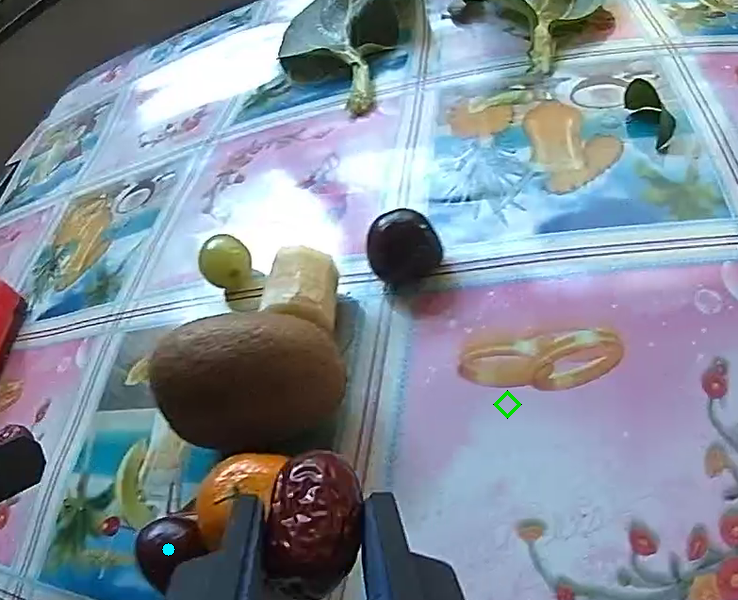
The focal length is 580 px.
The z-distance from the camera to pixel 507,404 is 171 mm.
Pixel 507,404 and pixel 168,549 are 111 mm apart.
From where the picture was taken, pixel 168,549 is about 151 mm away.
